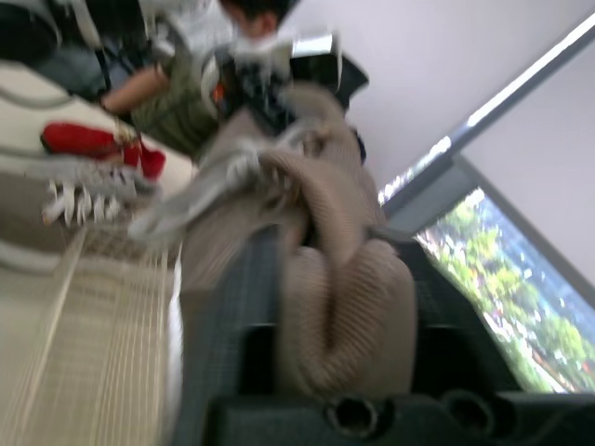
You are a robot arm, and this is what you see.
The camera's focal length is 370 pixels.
Q: Compute the depth of the surface at [548, 184] in camera coordinates. No need to be exact. Spell it out.
A: Eighty-nine centimetres.
Q: Compute the depth of the surface at [314, 321] in camera coordinates. No need to be exact. Spell it out.
A: Six centimetres.
Q: Compute the depth of the surface at [94, 200] in camera coordinates. No need to be exact. Spell it out.
A: Forty centimetres.
